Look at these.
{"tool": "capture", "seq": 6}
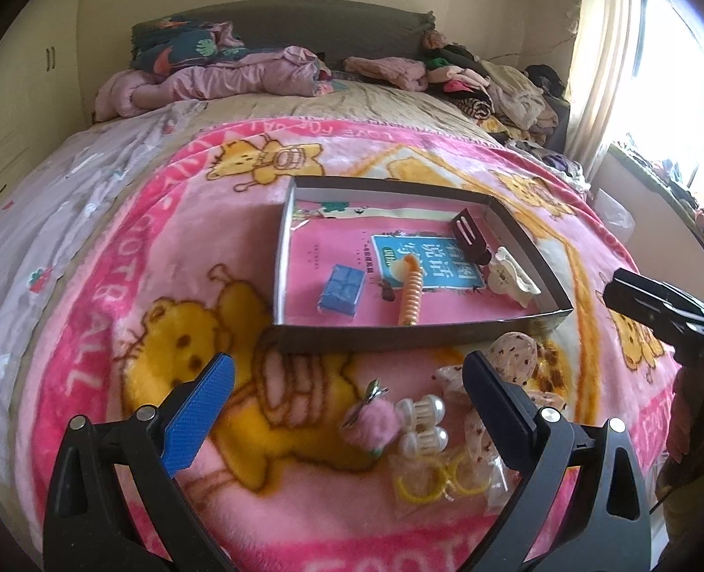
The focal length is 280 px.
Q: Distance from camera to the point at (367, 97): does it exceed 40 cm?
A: yes
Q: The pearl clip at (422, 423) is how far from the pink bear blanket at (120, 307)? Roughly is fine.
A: Just about 29 cm.
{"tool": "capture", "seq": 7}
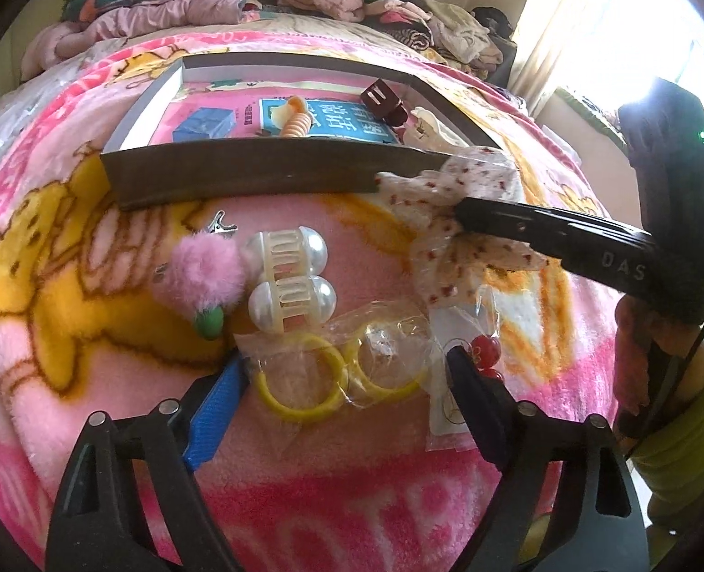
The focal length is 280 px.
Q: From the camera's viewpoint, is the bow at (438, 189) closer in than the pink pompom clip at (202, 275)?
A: no
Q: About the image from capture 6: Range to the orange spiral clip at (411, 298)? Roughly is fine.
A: It's about 25 cm away.
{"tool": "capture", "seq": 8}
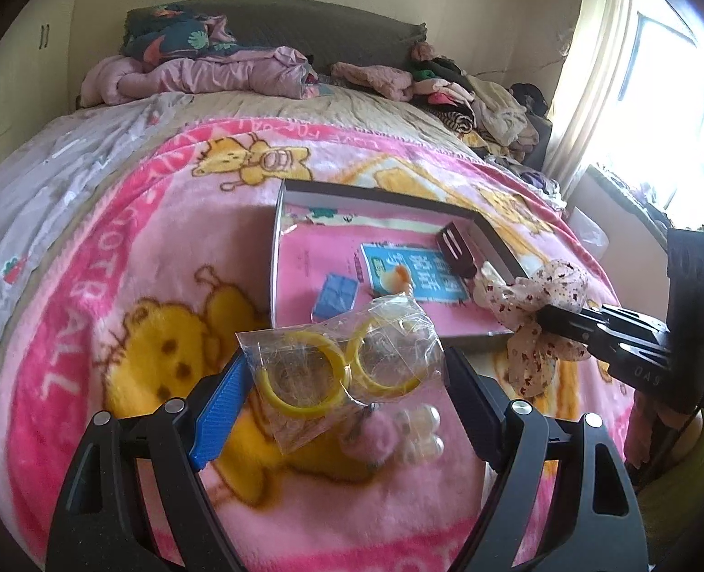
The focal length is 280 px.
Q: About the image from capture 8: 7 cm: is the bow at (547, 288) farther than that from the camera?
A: yes
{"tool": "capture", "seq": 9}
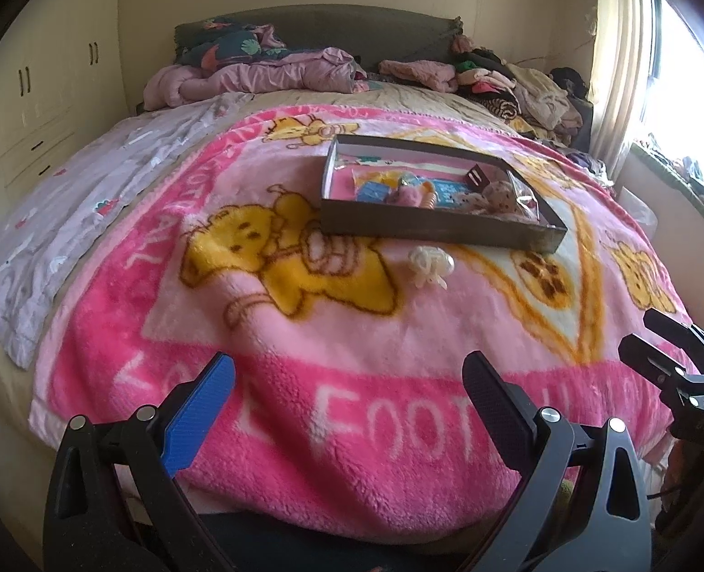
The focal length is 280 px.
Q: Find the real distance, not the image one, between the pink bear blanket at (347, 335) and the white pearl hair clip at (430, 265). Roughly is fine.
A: I'd say 9 cm.
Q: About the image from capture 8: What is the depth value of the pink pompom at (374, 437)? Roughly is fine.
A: Approximately 15 cm.
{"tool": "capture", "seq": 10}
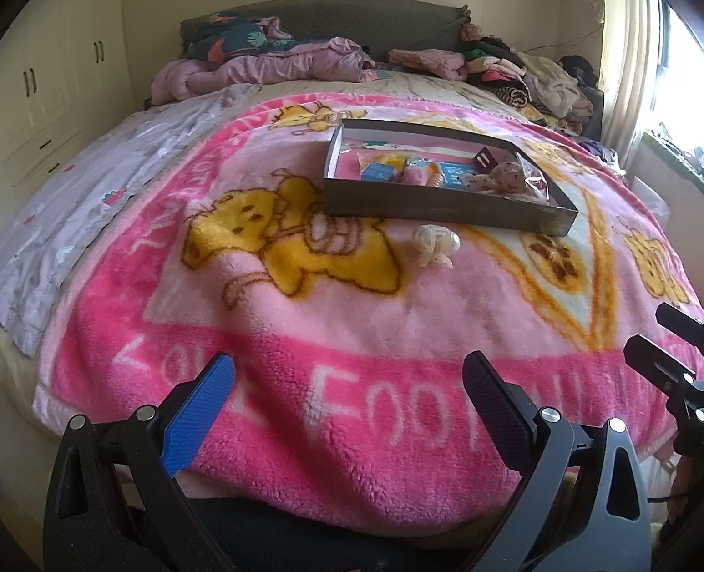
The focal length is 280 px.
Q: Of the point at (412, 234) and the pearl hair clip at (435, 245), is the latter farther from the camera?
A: no
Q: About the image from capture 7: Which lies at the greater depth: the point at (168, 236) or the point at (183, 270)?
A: It's the point at (168, 236).
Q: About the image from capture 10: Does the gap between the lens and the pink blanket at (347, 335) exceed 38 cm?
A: no
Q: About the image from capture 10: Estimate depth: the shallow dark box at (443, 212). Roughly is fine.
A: 26 cm from the camera.
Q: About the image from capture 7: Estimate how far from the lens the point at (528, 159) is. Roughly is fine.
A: Maybe 34 cm.
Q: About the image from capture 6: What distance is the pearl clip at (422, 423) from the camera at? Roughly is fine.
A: Approximately 17 cm.
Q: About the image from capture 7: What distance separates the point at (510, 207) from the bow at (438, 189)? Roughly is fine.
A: Close to 4 cm.
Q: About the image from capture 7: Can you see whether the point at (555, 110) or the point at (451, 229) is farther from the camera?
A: The point at (555, 110) is the more distant one.
